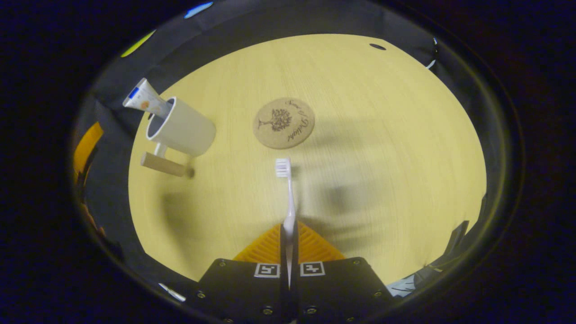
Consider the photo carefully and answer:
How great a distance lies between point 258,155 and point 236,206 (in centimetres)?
9.0

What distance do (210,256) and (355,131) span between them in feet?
1.085

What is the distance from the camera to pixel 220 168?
211 millimetres

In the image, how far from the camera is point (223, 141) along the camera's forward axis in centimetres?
22.4

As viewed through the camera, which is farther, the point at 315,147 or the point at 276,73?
the point at 276,73

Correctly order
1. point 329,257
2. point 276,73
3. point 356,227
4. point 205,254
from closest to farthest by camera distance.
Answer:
point 329,257 → point 356,227 → point 205,254 → point 276,73

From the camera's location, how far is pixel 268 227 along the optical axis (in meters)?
0.175

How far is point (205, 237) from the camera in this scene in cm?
19.0

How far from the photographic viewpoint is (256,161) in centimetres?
20.1

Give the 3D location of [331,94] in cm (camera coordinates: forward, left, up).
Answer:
(20.2, -7.0, 13.0)

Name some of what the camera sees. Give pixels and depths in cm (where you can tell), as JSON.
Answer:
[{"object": "toothbrush", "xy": [291, 209], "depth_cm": 14.5}, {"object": "coaster", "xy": [283, 122], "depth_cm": 20.3}, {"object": "worktop", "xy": [382, 135], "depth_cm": 17.1}, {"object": "toothpaste", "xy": [145, 100]}, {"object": "cup", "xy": [182, 128], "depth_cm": 15.4}]

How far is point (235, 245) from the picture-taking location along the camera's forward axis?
176 millimetres

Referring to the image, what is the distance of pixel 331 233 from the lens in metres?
0.158

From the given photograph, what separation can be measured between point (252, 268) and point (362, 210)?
0.147 metres

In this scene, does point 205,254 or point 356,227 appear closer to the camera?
point 356,227

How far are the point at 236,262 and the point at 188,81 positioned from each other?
579 millimetres

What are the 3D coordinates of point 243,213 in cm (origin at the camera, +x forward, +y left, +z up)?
(18.6, 6.3, -7.7)

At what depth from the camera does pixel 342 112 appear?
0.192 m
